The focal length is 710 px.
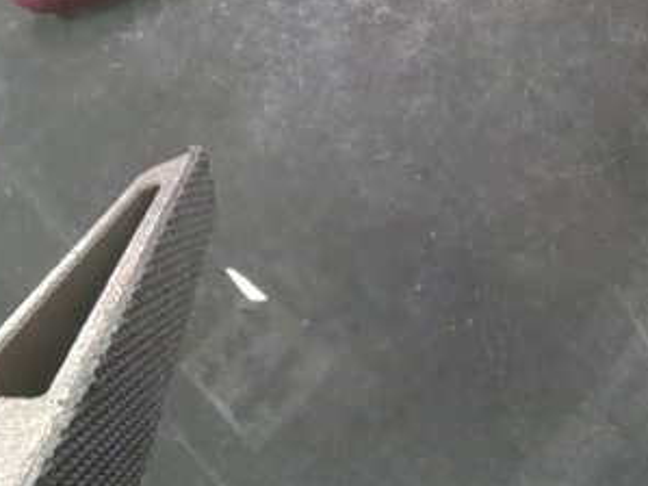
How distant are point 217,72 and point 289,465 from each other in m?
0.178

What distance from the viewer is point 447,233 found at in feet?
0.914

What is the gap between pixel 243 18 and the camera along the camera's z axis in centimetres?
33.8

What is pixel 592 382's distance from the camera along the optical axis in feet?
0.805

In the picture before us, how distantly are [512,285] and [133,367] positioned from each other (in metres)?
0.186

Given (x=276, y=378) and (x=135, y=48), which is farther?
(x=135, y=48)

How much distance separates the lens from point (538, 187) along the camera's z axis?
0.269 meters

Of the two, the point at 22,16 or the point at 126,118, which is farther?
the point at 22,16

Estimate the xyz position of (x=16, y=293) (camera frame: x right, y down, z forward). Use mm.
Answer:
(-140, 23, 345)

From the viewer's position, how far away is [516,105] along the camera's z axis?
0.279m

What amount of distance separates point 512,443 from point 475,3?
18.3 cm

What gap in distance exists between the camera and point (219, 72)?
1.100ft

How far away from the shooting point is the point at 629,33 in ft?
0.880

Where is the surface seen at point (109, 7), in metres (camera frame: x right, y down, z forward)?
(-0.108, -0.120, 0.368)

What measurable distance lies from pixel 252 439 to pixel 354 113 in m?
0.141

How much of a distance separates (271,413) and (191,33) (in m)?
0.184

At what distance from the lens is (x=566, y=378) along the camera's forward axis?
24.9 centimetres

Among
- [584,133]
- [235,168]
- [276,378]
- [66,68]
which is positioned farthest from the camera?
[66,68]

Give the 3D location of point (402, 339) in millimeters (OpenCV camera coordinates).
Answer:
(31, 37, 276)

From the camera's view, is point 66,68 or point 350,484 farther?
point 66,68

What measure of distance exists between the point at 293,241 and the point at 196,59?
4.21 inches

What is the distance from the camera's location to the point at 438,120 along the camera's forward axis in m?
0.290

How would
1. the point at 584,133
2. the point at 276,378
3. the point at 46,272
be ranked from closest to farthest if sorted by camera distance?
the point at 584,133
the point at 276,378
the point at 46,272
